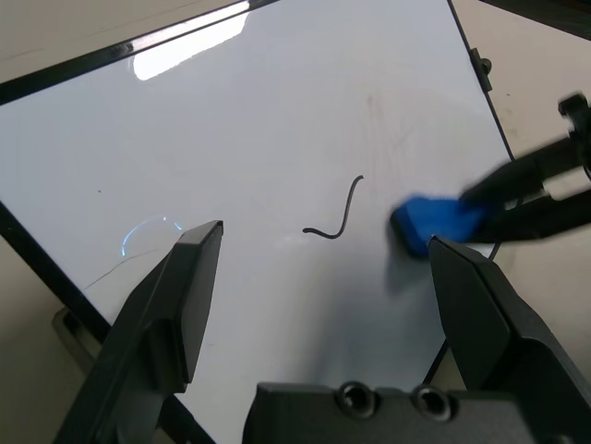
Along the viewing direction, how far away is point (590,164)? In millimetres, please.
175 mm
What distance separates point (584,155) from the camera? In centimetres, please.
17.6 cm
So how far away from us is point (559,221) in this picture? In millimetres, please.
173 mm
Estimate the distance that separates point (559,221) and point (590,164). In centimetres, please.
3.2 cm
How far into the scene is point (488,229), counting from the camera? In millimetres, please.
200 mm
